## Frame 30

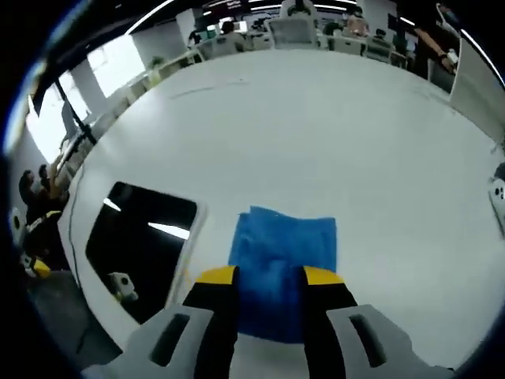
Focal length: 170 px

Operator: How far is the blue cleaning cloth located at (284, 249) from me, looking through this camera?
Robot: Approximately 119 mm.
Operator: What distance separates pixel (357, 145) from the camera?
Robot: Approximately 184 mm.
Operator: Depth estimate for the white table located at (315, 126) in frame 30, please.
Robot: Approximately 213 mm.
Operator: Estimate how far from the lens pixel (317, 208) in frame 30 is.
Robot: Approximately 149 mm.
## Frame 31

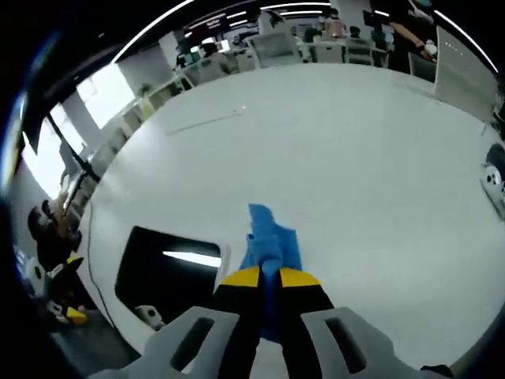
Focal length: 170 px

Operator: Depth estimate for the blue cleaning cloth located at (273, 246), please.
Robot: Approximately 106 mm.
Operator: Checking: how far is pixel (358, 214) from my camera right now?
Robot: Approximately 185 mm.
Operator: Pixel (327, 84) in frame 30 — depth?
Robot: Approximately 294 mm.
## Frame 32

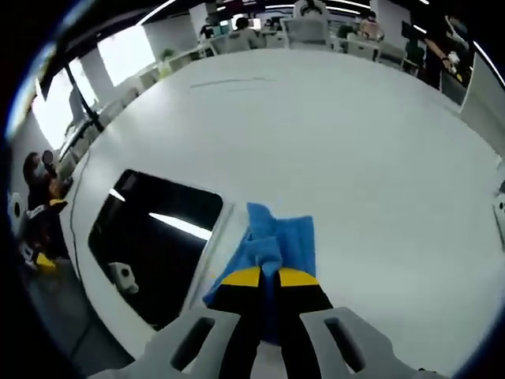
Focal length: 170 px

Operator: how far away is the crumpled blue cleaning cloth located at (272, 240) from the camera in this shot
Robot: Approximately 112 mm.
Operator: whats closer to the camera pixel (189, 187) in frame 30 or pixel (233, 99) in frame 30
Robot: Pixel (189, 187) in frame 30.
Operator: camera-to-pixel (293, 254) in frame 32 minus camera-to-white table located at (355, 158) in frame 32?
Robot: Approximately -65 mm.
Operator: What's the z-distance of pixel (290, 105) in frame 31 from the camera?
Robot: Approximately 379 mm.
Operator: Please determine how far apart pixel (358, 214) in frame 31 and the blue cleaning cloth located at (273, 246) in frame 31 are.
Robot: Approximately 142 mm.
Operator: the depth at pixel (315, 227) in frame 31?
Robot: Approximately 192 mm.
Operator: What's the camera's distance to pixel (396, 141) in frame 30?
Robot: Approximately 181 mm.
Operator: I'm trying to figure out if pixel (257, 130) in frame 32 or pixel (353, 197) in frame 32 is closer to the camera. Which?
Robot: Pixel (353, 197) in frame 32.
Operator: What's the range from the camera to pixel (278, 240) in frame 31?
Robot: Approximately 109 mm.
